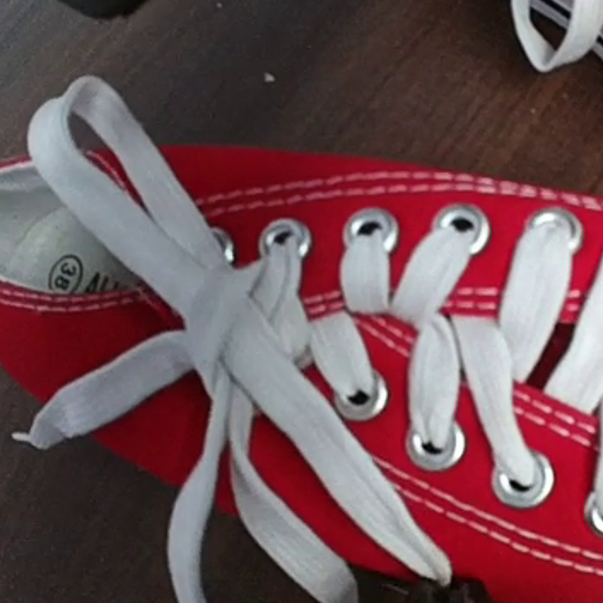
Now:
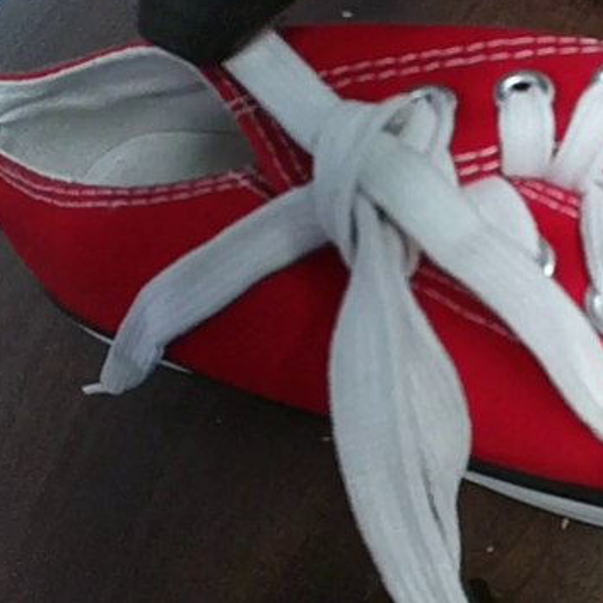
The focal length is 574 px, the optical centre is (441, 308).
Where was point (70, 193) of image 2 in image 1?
[4, 292]
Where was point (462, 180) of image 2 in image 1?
[311, 317]
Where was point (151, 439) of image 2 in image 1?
[85, 479]
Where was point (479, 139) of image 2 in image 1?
[325, 282]
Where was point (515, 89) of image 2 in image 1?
[361, 232]
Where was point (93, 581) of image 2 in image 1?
[38, 597]
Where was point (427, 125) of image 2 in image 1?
[278, 277]
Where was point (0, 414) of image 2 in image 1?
out of view
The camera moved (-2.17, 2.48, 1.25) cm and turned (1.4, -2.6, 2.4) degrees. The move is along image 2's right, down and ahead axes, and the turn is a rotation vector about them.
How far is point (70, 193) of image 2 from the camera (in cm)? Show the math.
In image 1: (4, 292)
Lens distortion: too large to triangulate
Depth by eye ≈ 9.2 cm
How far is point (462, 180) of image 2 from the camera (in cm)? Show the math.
In image 1: (311, 317)
Lens distortion: small
With the camera's turn undone = (311, 317) rotated by (-1.4, 2.6, -2.4) degrees = (339, 336)
Shift in y = 336 − 180 = 156 px
Pixels from centre = 336 − 308 = 28 px
Depth = (focal length × move down − pixels from centre × move ahead) / shift = (574 × 2.48 − 28 × 1.25) / 156 = (1423.52 − 35) / 156 = 1388.52 / 156 = 8.9 cm
